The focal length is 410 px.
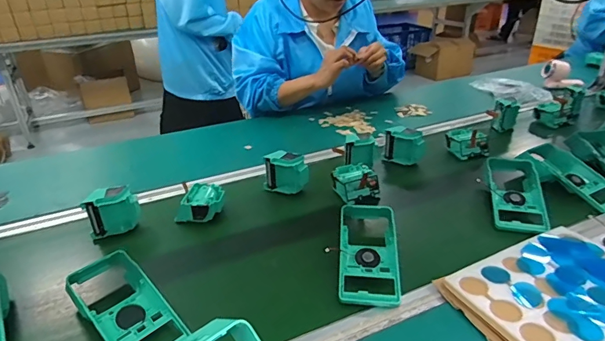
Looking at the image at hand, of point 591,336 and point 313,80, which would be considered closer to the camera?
point 591,336

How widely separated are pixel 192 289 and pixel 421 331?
325mm

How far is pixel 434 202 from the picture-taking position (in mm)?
780

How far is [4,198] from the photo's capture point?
82.7cm

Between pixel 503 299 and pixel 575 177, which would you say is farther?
pixel 575 177

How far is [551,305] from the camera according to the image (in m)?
0.527

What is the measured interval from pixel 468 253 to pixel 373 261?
24.1 centimetres

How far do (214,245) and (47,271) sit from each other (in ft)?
0.960

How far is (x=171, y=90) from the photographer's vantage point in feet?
5.257

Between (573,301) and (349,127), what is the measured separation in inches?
27.45

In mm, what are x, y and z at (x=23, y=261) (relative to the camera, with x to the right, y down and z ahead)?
(-469, 152, 669)

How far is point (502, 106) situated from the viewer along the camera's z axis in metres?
1.124

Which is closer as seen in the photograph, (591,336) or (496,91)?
(591,336)

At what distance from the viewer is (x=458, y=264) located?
0.760m

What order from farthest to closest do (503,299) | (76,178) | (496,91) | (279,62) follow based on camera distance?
(496,91) > (279,62) > (76,178) > (503,299)

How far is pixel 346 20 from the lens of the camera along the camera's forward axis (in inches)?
50.02

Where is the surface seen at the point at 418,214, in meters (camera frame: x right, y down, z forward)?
(0.218, 0.082, 0.790)

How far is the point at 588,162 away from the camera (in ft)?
2.981

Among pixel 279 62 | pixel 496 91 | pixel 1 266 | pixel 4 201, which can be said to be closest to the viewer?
pixel 1 266

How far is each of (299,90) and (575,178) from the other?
26.89 inches

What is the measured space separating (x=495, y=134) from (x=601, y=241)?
1.758ft

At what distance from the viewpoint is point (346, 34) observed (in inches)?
49.28

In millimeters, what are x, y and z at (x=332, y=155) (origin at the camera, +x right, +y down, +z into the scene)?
(67, -34, 941)
